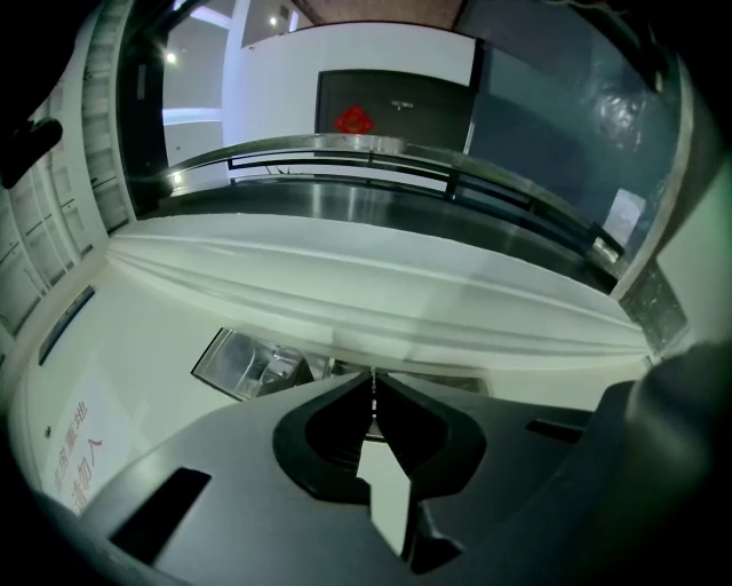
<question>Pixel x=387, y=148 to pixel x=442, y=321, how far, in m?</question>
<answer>Best guess: 0.387 m.</answer>
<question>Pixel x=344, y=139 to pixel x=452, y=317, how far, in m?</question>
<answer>Best guess: 0.424 m.</answer>
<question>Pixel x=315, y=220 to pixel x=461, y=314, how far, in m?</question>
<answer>Best guess: 0.365 m.</answer>
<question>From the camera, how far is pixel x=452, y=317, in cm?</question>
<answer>17.6 cm, roughly.</answer>
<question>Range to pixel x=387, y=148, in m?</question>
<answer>Around 0.325 m.</answer>
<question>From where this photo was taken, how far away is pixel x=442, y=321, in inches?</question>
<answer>Estimated at 6.9 in.</answer>
